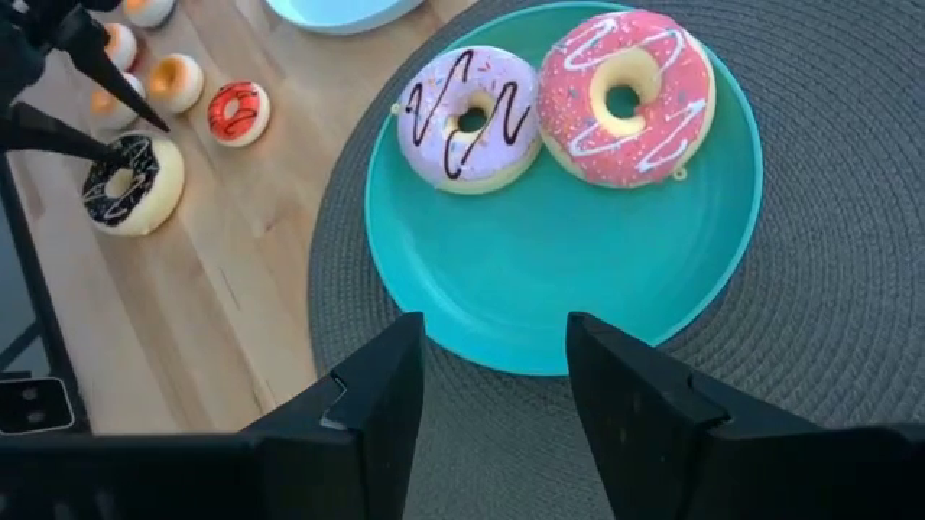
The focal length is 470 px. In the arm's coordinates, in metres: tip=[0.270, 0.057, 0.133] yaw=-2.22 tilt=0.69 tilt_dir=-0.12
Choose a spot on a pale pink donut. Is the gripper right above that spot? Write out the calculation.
Pale pink donut: at (466, 117)
Spot straight below the gripper: (592, 354)
Gap right in the picture: about -0.060 m
Gap up in the picture: about 0.134 m
Picture right, in the arm's axes = (cos(yaw), sin(yaw)) = (cos(-2.22), sin(-2.22)) = (-0.605, -0.797)
Picture up, in the arm's axes = (-sin(yaw), cos(yaw)) = (0.797, -0.605)
Move = gap right * picture right + gap up * picture up = -0.060 * (-0.605, -0.797) + 0.134 * (0.797, -0.605) = (0.143, -0.033) m
New position = tip + move = (0.270, 0.057) + (0.143, -0.033) = (0.413, 0.024) m
Length of the move = sqrt(0.143^2 + (-0.033)^2) = 0.147 m
Lined up (within 0.02 m)? 0.147 >= 0.02, so no
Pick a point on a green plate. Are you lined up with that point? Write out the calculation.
Green plate: at (549, 275)
Spot straight below the gripper: (592, 354)
Gap right in the picture: about -0.019 m
Gap up in the picture: about 0.041 m
Picture right, in the arm's axes = (cos(yaw), sin(yaw)) = (cos(-2.22), sin(-2.22)) = (-0.605, -0.797)
Picture up, in the arm's axes = (-sin(yaw), cos(yaw)) = (0.797, -0.605)
Move = gap right * picture right + gap up * picture up = -0.019 * (-0.605, -0.797) + 0.041 * (0.797, -0.605) = (0.044, -0.010) m
New position = tip + move = (0.270, 0.057) + (0.044, -0.010) = (0.314, 0.047) m
Length of the move = sqrt(0.044^2 + (-0.010)^2) = 0.045 m
Lined up (within 0.02 m)? 0.045 >= 0.02, so no
